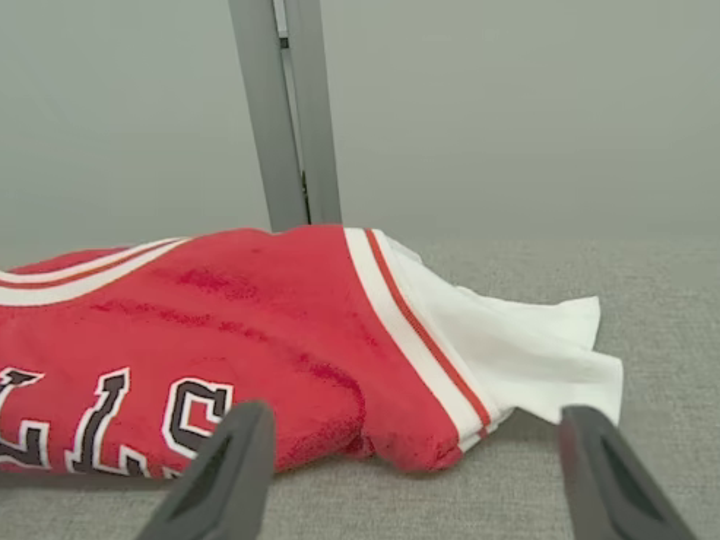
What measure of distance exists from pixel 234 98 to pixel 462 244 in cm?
36.4

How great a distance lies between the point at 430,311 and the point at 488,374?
0.104 ft

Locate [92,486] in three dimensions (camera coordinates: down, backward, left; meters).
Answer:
(0.074, -0.244, 0.092)

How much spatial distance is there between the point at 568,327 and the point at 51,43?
0.588 m

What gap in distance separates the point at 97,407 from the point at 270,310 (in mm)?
75

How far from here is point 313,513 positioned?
22.6cm

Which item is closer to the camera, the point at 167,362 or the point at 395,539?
the point at 395,539

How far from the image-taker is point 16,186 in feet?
2.504

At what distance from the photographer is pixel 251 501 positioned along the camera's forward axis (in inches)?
3.60

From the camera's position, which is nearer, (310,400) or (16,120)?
(310,400)

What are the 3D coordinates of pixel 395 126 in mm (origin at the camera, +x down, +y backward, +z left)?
(-132, -689, -33)

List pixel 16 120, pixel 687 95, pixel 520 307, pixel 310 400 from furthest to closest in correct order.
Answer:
pixel 16 120 > pixel 687 95 > pixel 520 307 > pixel 310 400

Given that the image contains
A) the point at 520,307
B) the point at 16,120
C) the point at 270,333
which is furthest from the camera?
the point at 16,120

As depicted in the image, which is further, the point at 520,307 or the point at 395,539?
the point at 520,307

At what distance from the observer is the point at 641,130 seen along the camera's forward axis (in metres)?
0.659

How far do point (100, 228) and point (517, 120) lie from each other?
43.6 centimetres

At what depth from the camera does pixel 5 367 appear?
0.885ft

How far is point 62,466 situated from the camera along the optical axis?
0.765 ft

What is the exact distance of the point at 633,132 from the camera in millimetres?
661

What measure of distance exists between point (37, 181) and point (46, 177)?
0.036 ft

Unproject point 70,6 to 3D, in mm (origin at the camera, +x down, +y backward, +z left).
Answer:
(-232, -680, 256)

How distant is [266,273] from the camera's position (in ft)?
0.965

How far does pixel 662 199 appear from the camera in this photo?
68.3 centimetres
